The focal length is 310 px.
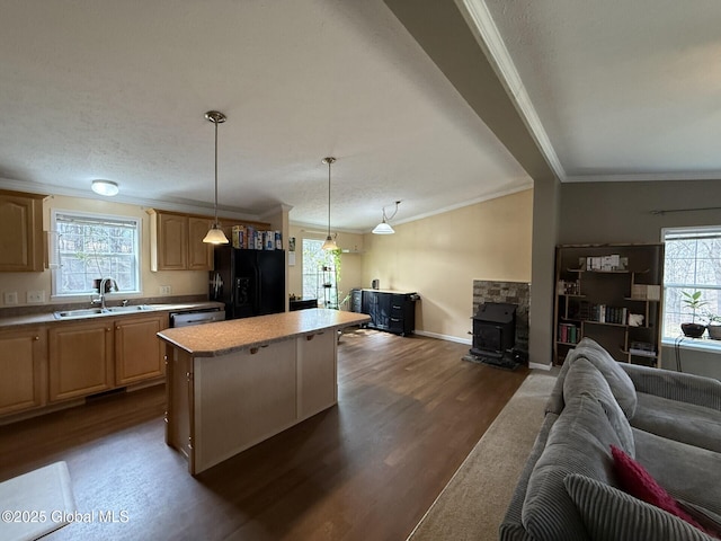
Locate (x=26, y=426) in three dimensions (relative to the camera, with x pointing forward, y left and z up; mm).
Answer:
(2721, 2916, -1362)

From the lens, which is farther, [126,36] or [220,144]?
[220,144]

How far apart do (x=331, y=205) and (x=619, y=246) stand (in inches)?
156

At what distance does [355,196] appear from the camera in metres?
4.66

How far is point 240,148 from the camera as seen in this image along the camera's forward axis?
2.79 m

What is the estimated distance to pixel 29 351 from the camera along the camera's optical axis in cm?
279

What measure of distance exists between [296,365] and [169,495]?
3.90 ft

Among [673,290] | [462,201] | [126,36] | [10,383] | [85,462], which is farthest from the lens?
[462,201]

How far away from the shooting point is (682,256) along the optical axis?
149 inches

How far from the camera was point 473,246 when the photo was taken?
5.50m

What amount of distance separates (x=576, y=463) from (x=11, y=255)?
448 cm

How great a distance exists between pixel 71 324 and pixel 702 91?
17.7 feet

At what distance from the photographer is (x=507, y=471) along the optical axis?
7.18 feet

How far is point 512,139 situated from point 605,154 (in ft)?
4.61

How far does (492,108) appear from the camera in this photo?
90.4 inches

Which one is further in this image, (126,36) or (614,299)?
(614,299)

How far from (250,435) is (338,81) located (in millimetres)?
2677

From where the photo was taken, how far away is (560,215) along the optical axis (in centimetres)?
448

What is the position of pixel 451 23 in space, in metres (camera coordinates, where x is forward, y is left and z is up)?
(1.49, -0.43, 1.18)

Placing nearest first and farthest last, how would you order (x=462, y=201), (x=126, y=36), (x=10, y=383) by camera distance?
(x=126, y=36) < (x=10, y=383) < (x=462, y=201)

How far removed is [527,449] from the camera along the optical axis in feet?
8.03

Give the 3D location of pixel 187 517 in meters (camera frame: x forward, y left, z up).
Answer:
(1.77, 0.98, -1.40)

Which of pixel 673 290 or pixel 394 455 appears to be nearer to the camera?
pixel 394 455
